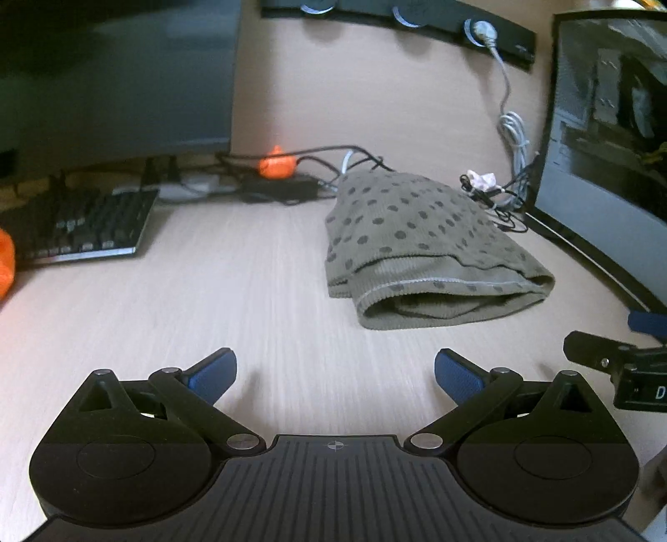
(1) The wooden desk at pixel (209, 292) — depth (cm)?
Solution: 24.1 centimetres
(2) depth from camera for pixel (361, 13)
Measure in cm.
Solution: 35.2 centimetres
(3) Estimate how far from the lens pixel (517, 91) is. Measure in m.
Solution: 0.429 metres
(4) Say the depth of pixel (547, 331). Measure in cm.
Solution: 22.7 centimetres
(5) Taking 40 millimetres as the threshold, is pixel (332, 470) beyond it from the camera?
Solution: Yes
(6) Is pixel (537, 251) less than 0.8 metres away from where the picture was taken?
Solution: Yes
